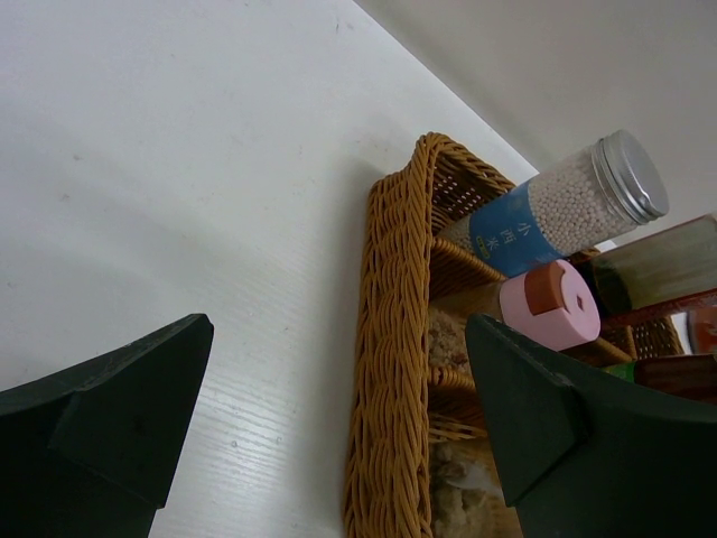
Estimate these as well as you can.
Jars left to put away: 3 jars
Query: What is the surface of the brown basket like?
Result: It has a woven wicker texture made of interlaced strands.
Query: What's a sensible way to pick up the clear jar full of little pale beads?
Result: Grip its sides firmly, keeping the lid closed
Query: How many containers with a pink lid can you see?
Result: Just one
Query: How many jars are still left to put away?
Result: 3 jars
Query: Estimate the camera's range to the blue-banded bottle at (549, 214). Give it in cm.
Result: 27.3cm
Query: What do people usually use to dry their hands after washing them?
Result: A towel
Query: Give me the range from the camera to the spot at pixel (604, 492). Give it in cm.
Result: 6.9cm
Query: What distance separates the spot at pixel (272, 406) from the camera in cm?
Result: 23.1cm
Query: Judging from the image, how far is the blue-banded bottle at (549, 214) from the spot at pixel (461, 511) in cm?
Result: 18.2cm
